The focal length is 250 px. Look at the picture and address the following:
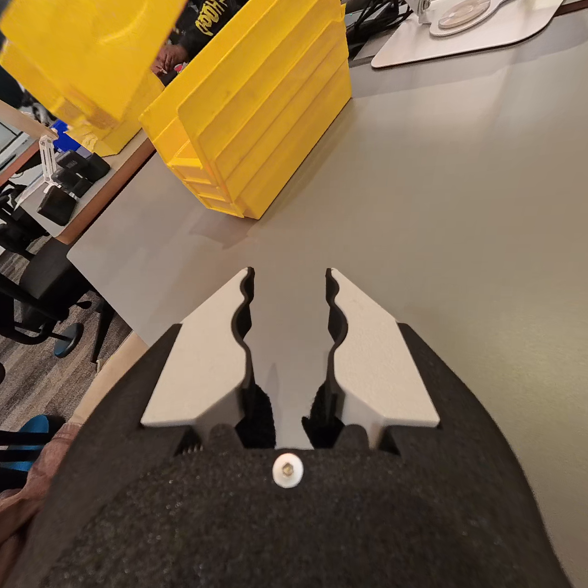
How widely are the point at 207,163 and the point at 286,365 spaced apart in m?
0.228

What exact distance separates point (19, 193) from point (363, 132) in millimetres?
1955

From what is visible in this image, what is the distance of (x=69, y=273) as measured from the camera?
39.46 inches

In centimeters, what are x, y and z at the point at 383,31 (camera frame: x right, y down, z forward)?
(16.5, -48.5, 47.5)

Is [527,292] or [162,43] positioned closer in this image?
[527,292]

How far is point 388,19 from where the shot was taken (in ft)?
1.493

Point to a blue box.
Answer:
(64, 137)

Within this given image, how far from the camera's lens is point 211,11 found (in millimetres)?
1121

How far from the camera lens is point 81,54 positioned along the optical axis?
26.7 cm

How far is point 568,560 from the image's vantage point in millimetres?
121

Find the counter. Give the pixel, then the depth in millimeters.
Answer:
[448, 239], 226 millimeters

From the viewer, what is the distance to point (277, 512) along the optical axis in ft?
0.144

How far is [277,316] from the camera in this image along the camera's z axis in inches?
10.49

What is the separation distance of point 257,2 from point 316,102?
0.147m

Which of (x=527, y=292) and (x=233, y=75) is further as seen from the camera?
(x=233, y=75)

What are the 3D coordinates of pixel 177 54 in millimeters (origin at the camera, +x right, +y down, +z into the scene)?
(-495, -1012, 1083)

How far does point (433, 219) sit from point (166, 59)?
4.553 ft

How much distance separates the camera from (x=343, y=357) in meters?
0.079

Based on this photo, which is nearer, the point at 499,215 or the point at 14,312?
the point at 499,215
